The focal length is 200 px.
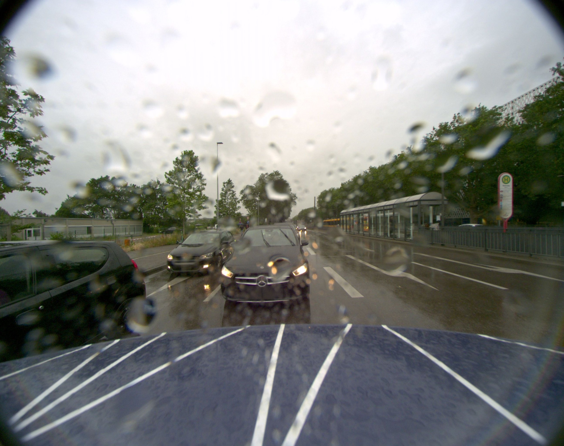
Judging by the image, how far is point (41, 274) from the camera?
8.66ft

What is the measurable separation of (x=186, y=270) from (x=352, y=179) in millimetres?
72485

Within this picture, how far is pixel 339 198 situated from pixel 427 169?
113 feet

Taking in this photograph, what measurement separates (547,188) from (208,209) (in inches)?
1821

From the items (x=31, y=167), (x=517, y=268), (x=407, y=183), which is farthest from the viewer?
(x=407, y=183)

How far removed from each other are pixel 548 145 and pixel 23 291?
119ft

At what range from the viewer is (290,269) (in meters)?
3.67

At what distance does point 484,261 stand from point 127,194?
72245mm

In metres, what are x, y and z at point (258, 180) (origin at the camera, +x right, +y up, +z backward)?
(-7.34, 13.47, -60.03)

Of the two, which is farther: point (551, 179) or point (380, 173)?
point (380, 173)

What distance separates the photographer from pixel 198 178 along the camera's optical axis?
63.7ft

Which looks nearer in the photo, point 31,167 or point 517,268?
point 517,268

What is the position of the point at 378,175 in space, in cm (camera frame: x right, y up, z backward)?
(2455, 1277, -5086)

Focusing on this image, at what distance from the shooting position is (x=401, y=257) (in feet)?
46.2

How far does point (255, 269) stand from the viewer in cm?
367

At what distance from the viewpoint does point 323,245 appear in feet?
47.7

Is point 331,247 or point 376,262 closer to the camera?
point 376,262

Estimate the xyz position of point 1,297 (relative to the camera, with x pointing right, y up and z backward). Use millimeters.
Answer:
(-2550, -651, -1791)

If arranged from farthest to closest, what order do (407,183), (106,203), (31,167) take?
1. (106,203)
2. (407,183)
3. (31,167)

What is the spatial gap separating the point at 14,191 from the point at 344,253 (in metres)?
13.3

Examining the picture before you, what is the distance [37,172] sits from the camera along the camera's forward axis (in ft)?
25.7

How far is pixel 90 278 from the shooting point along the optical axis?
2.66 meters

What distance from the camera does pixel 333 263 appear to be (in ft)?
26.4
